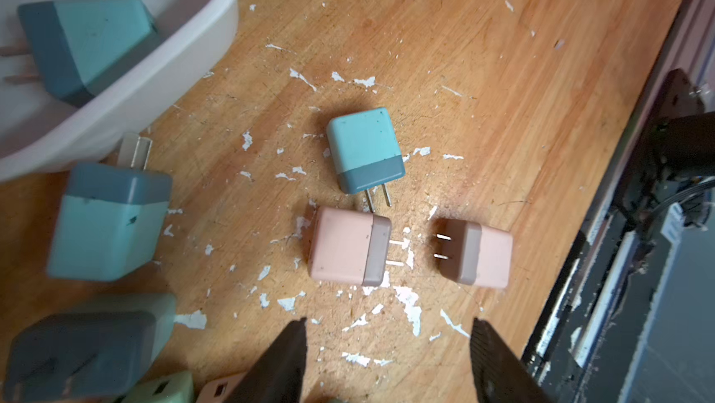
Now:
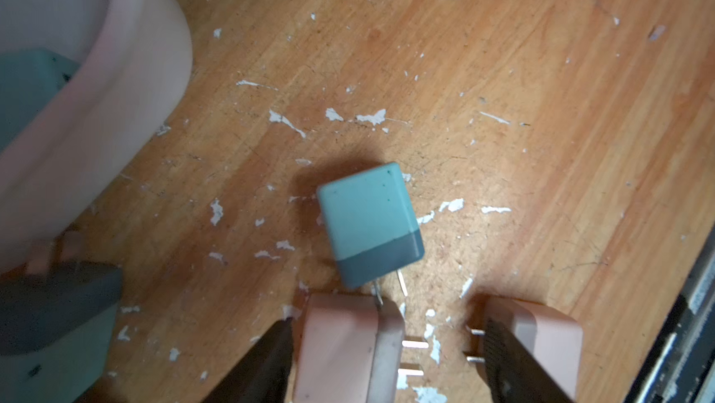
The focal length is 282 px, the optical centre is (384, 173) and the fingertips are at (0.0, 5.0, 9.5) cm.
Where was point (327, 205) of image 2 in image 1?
[336, 131]
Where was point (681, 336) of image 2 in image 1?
[582, 261]
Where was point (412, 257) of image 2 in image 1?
[397, 174]
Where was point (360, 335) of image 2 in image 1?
[360, 225]
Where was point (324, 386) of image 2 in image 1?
[334, 261]
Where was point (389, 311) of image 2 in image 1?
[380, 215]
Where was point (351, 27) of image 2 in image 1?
[351, 15]
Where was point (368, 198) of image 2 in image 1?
[366, 128]
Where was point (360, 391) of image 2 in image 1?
[360, 266]
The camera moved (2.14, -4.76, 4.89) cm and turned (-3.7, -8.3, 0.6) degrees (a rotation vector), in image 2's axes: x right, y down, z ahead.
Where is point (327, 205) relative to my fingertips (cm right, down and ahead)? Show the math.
Match in image 1: (336, 131)
Lens distortion: small
With the camera's turn undone = (336, 131) rotated by (3.7, 8.3, -0.6) degrees = (376, 113)
Disparity in y = 113 - 205 = -92 px
Pixels from centre = 113 - 173 = -60 px
Depth = (focal length * move down - pixels from centre * move ahead) / disparity = (282 * (-4.76) - (-60) * 4.89) / (-92) = (-1342.32 - (-293.4)) / (-92) = -1048.92 / (-92) = 11.4 cm
Right of the camera = (x - centre x) * depth / focal length = (327 - 384) * 11.4 / 282 = -2.3 cm
Down from the camera = (y - centre y) * depth / focal length = (205 - 173) * 11.4 / 282 = 1.3 cm
Offset = (right, down, depth) - fingertips = (-2.3, 1.3, 11.4) - (0.0, 5.0, 9.5) = (-2.3, -3.7, 1.9) cm
Between the fingers? no
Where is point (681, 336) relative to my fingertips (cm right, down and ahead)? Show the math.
Match in image 1: (582, 261)
Lens distortion: small
With the camera's turn undone = (582, 261) rotated by (3.7, 8.3, -0.6) degrees = (647, 248)
Disparity in y = 248 - 336 = -88 px
Pixels from centre = 248 - 173 = 75 px
Depth = (focal length * move down - pixels from centre * move ahead) / disparity = (282 * (-4.76) - 75 * 4.89) / (-88) = (-1342.32 - 366.75) / (-88) = -1709.07 / (-88) = 19.4 cm
Right of the camera ≈ 20.4 cm
Down from the camera ≈ 10.6 cm
Offset = (right, down, depth) - fingertips = (20.4, 10.6, 19.4) - (0.0, 5.0, 9.5) = (20.4, 5.6, 9.9) cm
Between the fingers? no
